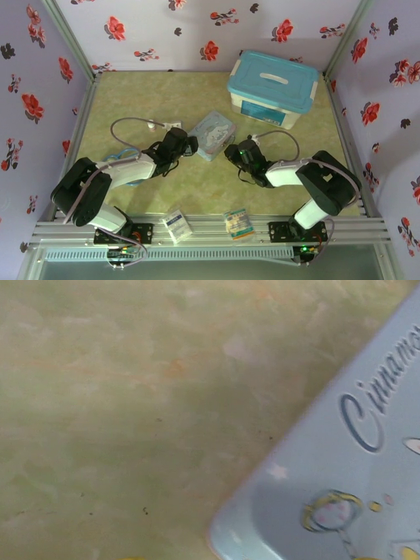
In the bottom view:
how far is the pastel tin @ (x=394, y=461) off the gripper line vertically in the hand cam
1.2 cm up
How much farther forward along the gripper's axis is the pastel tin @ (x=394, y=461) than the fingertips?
approx. 3.3 cm
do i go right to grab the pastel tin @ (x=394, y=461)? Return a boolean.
true
